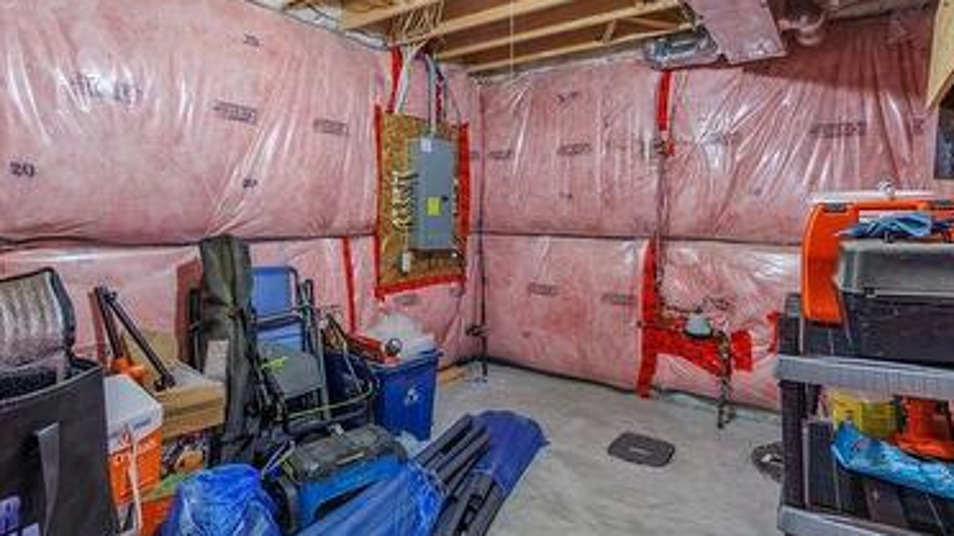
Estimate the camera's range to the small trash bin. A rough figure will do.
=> 306 cm.
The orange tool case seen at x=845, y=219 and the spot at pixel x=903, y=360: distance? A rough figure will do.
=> It's about 38 cm.
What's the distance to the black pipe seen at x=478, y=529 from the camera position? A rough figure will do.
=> The depth is 227 cm.
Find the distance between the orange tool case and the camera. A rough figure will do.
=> 154 cm or so.
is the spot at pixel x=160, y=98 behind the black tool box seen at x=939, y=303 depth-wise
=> Yes
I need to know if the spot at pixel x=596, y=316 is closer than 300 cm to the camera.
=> No
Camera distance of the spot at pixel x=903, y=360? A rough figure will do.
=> It's about 130 cm away.
